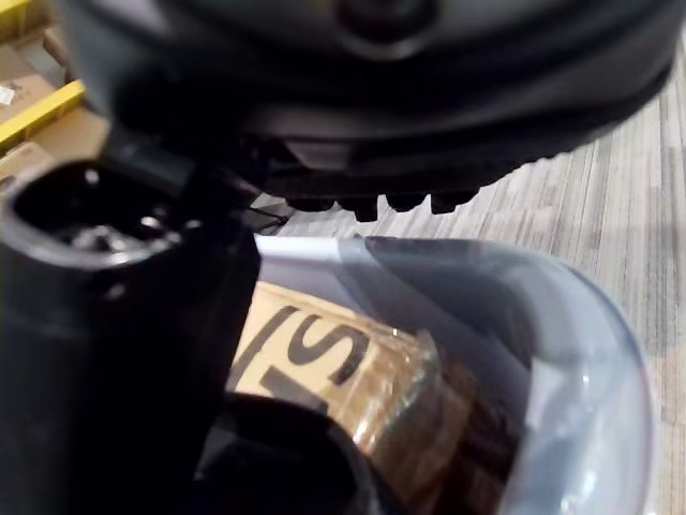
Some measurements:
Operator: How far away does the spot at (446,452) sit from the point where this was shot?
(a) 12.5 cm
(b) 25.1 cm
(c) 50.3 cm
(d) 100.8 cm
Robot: a
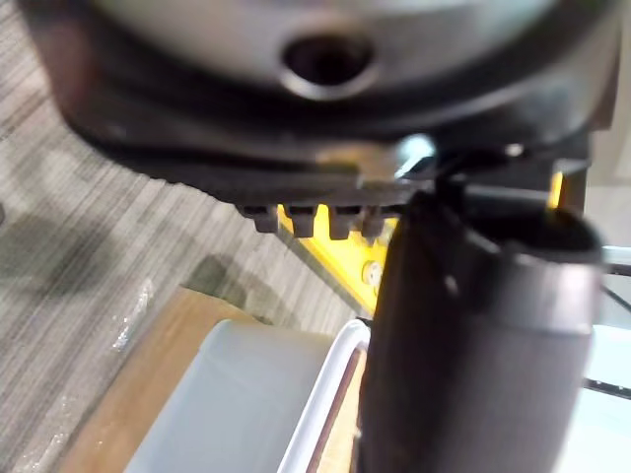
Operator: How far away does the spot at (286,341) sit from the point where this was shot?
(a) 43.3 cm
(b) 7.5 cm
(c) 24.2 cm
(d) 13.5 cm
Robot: a
